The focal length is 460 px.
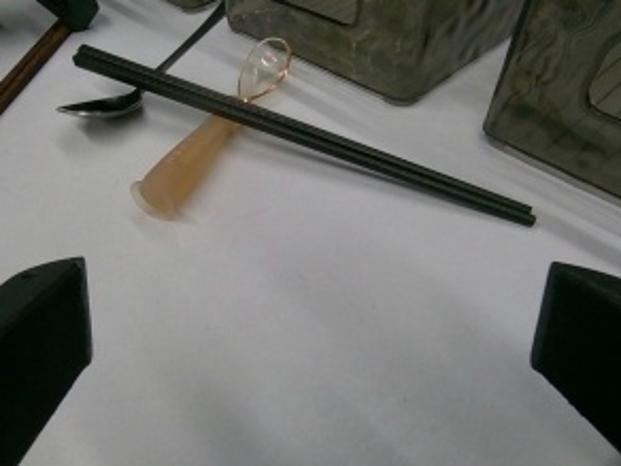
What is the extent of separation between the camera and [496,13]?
0.842ft

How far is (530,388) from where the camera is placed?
14.6cm

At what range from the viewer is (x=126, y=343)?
15.6cm

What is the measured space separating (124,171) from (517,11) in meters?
0.233

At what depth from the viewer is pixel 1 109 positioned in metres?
0.254

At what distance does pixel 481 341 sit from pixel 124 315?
0.124m

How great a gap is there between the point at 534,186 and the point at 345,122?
0.090m

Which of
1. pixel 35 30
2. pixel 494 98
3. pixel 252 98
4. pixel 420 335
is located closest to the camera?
pixel 420 335

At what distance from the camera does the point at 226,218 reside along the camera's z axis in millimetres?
194

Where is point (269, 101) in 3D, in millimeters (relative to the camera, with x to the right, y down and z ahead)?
(-23, -71, 250)

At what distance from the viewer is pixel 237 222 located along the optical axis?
0.631 feet

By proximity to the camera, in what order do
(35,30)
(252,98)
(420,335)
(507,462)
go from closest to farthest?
1. (507,462)
2. (420,335)
3. (252,98)
4. (35,30)

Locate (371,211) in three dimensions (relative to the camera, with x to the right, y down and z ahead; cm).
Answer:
(2.4, -0.9, 19.5)

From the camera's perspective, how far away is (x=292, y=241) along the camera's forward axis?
7.30 inches

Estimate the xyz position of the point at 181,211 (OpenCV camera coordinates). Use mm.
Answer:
(-57, -9, 197)

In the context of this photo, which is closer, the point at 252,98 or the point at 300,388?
the point at 300,388

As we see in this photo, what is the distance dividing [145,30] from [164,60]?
51mm

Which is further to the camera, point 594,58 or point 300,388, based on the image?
point 594,58

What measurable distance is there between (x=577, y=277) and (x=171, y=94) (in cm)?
19.7

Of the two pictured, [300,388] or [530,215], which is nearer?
[300,388]

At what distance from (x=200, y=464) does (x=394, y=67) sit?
19.4 cm

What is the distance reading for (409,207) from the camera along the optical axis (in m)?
0.196

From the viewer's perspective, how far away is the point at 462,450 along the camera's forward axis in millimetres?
134
